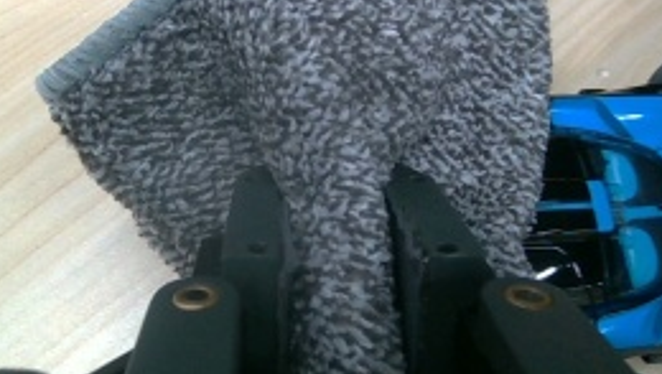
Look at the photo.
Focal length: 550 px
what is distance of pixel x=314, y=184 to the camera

Around 85 millimetres

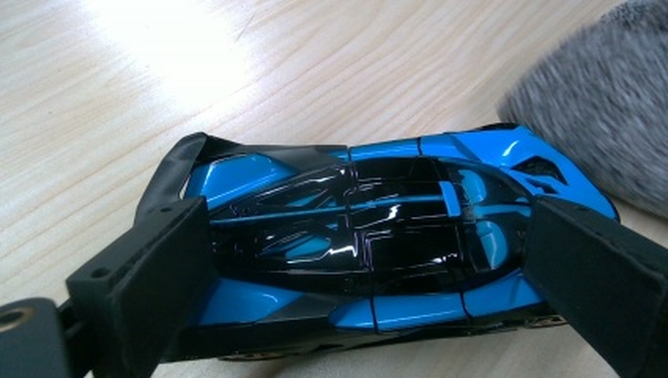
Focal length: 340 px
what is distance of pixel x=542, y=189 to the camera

Around 99 millimetres

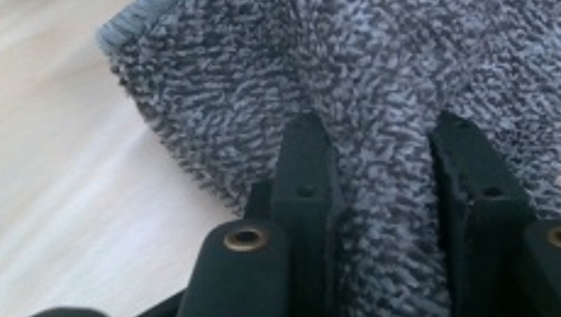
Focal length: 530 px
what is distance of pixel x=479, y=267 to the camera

Around 69 millimetres

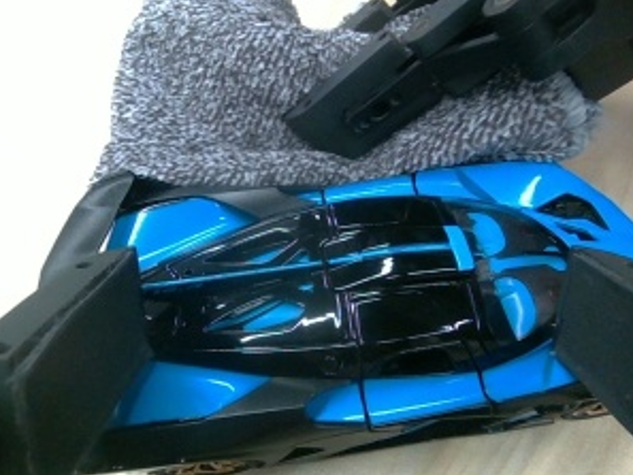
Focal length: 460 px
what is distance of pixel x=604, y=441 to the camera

Around 112 millimetres

